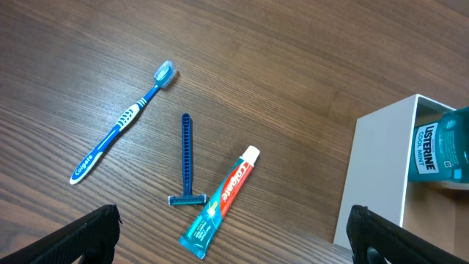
Query: If the gripper's shell got scuffed by the toothpaste tube located at column 198, row 237, which side, right or left in the camera's view, would the scuff least likely be on?
Result: Right
Query: Pulling a string tight with the blue mouthwash bottle located at column 440, row 147 as the anchor and the blue-and-white toothbrush located at column 165, row 73 as the far end, which way does it stretch in the image, right or left?
Result: Left
Query: To get the blue razor located at column 189, row 199 sliding toward the blue mouthwash bottle located at column 440, row 147, which side of it do I hit, left or right, camera view?
Result: Left
Query: If this image loads line by line from the bottom up, which of the blue mouthwash bottle located at column 440, row 147 or the toothpaste tube located at column 198, row 237 appears on screen first?
Result: The toothpaste tube
